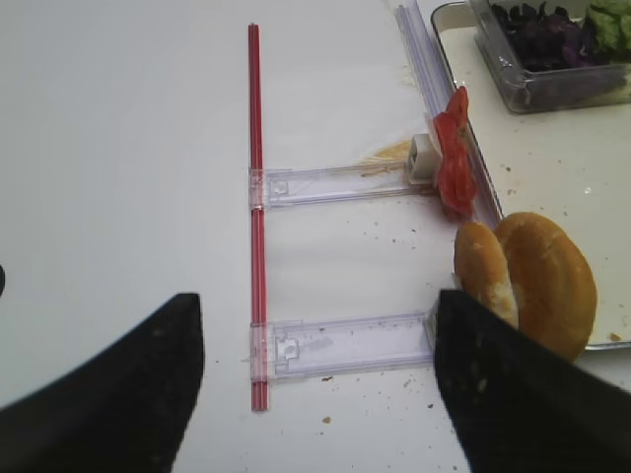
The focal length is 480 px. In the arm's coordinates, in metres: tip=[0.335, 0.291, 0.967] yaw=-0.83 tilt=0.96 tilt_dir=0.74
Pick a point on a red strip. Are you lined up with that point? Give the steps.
Red strip: at (259, 288)
Going straight down, the gripper lands at: (316, 452)
Error right in the image ≈ -0.041 m
Error up in the image ≈ 0.109 m
Image right, in the arm's axes = (cos(yaw), sin(yaw)) = (cos(-0.83), sin(-0.83)) = (0.675, -0.738)
Image up, in the arm's axes = (-sin(yaw), cos(yaw)) = (0.738, 0.675)
Move = error right × image right + error up × image up = -0.041 × (0.675, -0.738) + 0.109 × (0.738, 0.675) = (0.053, 0.104) m
Goal = tip + move = (0.335, 0.291) + (0.053, 0.104) = (0.388, 0.395) m
Distance to move = √(0.053² + 0.104²) = 0.117 m
Lined up (within 0.02 m)? 0.117 ≥ 0.02, so no
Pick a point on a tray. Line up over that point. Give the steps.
Tray: at (559, 165)
Going straight down, the gripper lands at: (316, 452)
Error right in the image ≈ 0.206 m
Error up in the image ≈ 0.215 m
Image right, in the arm's axes = (cos(yaw), sin(yaw)) = (cos(-0.83), sin(-0.83)) = (0.675, -0.738)
Image up, in the arm's axes = (-sin(yaw), cos(yaw)) = (0.738, 0.675)
Move = error right × image right + error up × image up = 0.206 × (0.675, -0.738) + 0.215 × (0.738, 0.675) = (0.298, -0.007) m
Goal = tip + move = (0.335, 0.291) + (0.298, -0.007) = (0.633, 0.284) m
Distance to move = √(0.298² + (-0.007)²) = 0.298 m
Lined up already (within 0.02 m)? 0.298 ≥ 0.02, so no
